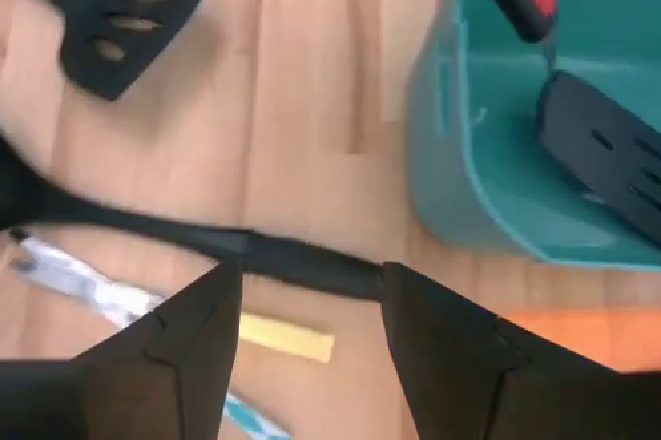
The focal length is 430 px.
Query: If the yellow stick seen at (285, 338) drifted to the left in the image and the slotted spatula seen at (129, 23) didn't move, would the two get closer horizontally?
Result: yes
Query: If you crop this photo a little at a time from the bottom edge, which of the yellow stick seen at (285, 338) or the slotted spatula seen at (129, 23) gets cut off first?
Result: the yellow stick
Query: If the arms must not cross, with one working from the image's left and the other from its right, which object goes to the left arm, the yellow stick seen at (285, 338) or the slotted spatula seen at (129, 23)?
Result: the slotted spatula
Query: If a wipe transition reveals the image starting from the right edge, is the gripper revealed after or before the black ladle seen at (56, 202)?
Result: before
